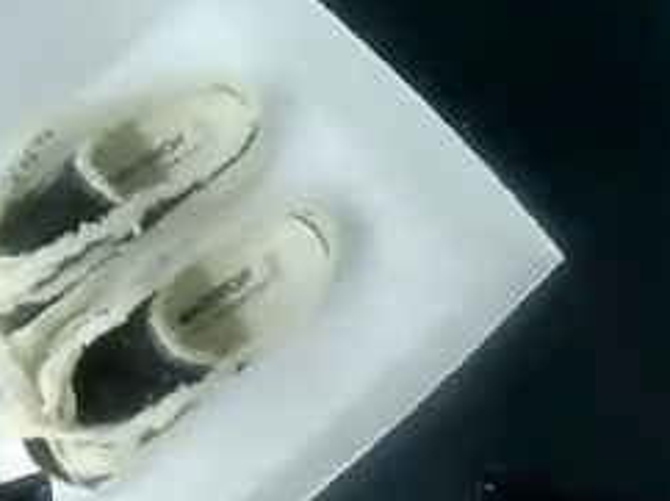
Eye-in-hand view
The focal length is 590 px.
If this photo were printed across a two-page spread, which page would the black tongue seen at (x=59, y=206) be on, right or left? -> left
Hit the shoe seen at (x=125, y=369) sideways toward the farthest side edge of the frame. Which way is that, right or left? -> right
